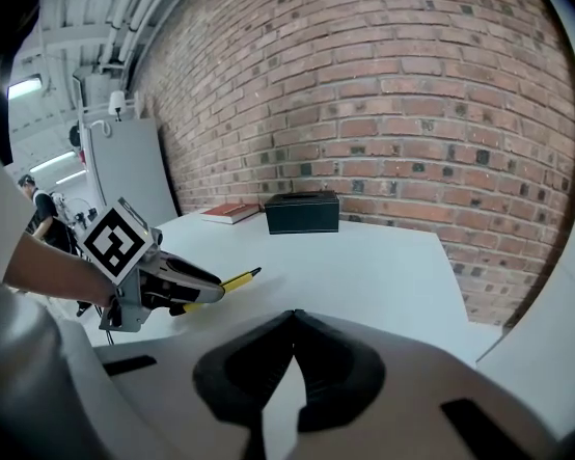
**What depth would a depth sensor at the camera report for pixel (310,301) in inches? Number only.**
9.0

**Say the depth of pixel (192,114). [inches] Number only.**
27.5

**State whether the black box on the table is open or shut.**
The black box appears to be shut.

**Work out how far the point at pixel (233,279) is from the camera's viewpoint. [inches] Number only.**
9.4

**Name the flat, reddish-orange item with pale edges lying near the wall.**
A book

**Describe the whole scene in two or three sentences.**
A white table stands against a brick wall, with a dark box and a reddish book near its back edge. On the left, a mechanical gripper with a black-and-white square marker is at a yellow and black pen-like object, and a person is visible in the background. Black gripper fingers show at the bottom of the view.

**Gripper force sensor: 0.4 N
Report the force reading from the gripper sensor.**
The gripper force sensor reads 0.4 N.

